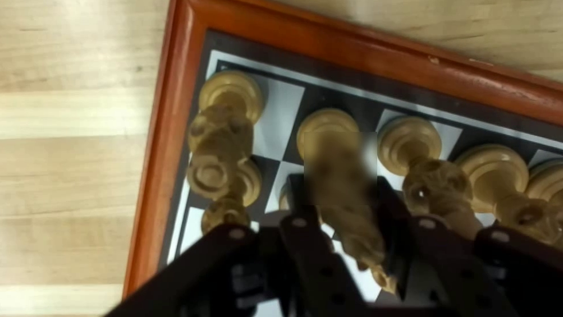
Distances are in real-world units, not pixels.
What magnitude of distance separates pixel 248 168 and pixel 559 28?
0.16 metres

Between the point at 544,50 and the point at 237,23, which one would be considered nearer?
the point at 237,23

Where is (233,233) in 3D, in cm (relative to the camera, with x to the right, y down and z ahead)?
(-1.4, 2.1, 11.7)

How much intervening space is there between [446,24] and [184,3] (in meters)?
0.12

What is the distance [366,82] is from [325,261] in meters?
0.11

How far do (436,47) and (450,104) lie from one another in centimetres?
3.0

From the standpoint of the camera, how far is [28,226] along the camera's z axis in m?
0.25

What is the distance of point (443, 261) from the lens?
0.341ft

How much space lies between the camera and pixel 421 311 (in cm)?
9.4

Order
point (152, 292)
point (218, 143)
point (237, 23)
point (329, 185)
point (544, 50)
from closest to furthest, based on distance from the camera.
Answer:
point (152, 292), point (218, 143), point (329, 185), point (237, 23), point (544, 50)

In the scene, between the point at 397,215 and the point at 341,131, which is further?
the point at 341,131

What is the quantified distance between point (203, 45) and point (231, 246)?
108mm

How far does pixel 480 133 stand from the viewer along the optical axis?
0.20m

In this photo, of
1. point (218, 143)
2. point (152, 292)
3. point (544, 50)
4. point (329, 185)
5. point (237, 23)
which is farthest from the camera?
point (544, 50)

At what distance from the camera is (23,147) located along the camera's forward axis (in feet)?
0.74

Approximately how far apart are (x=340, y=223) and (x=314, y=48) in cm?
8.6

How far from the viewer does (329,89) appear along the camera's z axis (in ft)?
0.64

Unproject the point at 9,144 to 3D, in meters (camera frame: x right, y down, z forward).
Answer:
(-0.150, -0.008, 0.226)

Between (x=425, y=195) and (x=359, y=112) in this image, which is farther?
(x=359, y=112)

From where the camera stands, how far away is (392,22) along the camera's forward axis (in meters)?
0.20

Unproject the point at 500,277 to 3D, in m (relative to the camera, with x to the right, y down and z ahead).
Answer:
(0.060, 0.032, 0.117)

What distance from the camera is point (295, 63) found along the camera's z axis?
189 mm

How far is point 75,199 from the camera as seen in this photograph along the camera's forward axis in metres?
0.24
